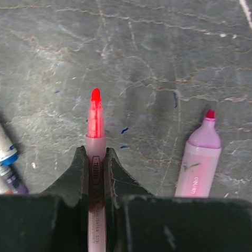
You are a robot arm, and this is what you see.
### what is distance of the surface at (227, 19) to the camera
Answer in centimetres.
Maybe 14.9 cm.

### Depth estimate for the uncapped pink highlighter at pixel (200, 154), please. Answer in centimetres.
Depth: 16.1 cm.

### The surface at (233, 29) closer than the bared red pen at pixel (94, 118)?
no

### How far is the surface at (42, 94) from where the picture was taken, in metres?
It's 0.166 m away.

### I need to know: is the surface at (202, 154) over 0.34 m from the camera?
no

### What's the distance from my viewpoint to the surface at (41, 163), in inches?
The camera is 7.2 in from the surface at (41, 163).

